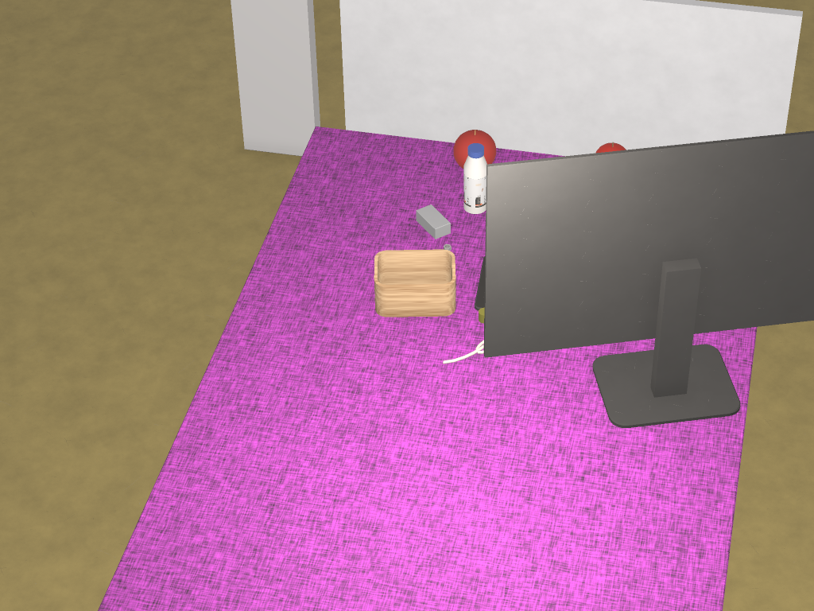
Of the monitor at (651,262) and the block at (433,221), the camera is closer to the monitor.
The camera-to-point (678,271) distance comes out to two hundred eighty-three centimetres.
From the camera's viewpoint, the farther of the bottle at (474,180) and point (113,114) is point (113,114).
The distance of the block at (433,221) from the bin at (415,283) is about fifteen centimetres.
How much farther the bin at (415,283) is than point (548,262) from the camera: forty-three centimetres.
